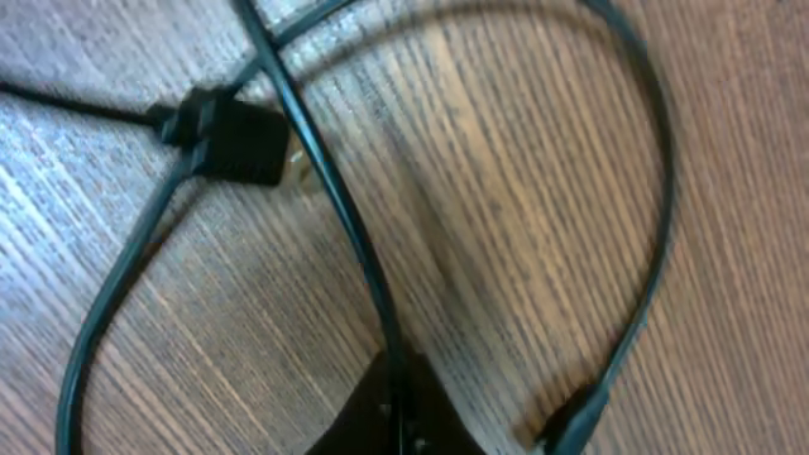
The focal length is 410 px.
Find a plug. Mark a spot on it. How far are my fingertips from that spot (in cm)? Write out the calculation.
Where the fingertips would meet: at (401, 373), depth ≈ 9.5 cm
Plug: at (565, 435), depth ≈ 10.7 cm
Ahead = object depth − fingertip depth = 10.7 − 9.5 = 1.2 cm
Right of the fingertips ≈ 4.3 cm
Down from the fingertips ≈ 2.1 cm
Total distance = √(ahead² + right² + down²) = √(1.2² + 4.3² + 2.1²) = 4.9 cm
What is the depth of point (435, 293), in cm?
10.0
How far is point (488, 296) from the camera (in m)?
0.102
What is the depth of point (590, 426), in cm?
10.9
